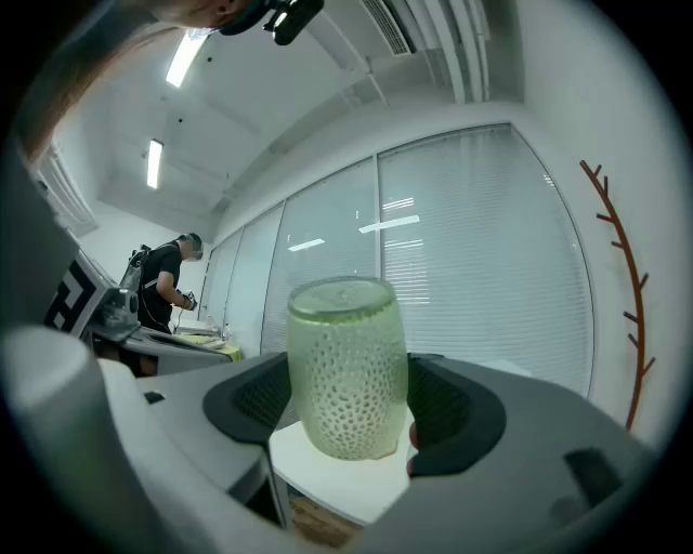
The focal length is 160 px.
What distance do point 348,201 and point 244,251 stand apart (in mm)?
1658

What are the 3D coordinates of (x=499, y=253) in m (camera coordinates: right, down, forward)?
(0.702, -0.086, 0.593)

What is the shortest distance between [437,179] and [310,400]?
3.771 ft

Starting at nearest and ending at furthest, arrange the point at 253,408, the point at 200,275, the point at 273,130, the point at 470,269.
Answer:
the point at 253,408 → the point at 470,269 → the point at 273,130 → the point at 200,275

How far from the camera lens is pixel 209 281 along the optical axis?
279.0 centimetres

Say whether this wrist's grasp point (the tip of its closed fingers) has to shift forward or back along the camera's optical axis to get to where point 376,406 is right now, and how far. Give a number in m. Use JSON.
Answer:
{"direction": "back", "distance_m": 0.038}

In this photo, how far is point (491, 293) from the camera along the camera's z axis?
58.3 cm

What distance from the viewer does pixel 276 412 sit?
0.063m

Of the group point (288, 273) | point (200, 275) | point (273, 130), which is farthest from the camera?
point (200, 275)

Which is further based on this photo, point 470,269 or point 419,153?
point 419,153

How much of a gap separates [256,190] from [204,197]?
1.782 metres

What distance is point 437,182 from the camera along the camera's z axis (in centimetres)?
83.9

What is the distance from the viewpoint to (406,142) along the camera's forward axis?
3.277 feet

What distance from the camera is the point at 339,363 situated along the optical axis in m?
0.066

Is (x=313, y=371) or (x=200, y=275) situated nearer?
(x=313, y=371)

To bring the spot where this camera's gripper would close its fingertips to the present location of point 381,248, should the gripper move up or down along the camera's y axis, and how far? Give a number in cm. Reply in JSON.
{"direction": "up", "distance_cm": 19.2}

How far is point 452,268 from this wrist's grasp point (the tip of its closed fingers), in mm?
785

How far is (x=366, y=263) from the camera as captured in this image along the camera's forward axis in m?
0.947

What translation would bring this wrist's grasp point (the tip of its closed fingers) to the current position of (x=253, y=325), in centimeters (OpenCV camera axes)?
(-90.9, 46.3, 132.2)

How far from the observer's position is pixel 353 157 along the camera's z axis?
126.3 cm

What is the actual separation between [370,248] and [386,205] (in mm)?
310

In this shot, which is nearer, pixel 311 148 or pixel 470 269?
pixel 470 269

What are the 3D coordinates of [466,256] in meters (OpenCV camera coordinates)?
(0.563, -0.073, 0.678)

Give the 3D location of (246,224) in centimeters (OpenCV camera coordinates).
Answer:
(-156.0, -73.7, 222.8)

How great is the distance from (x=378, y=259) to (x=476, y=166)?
0.841 metres

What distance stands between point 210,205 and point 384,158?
4114mm

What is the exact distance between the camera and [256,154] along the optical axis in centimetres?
206.4
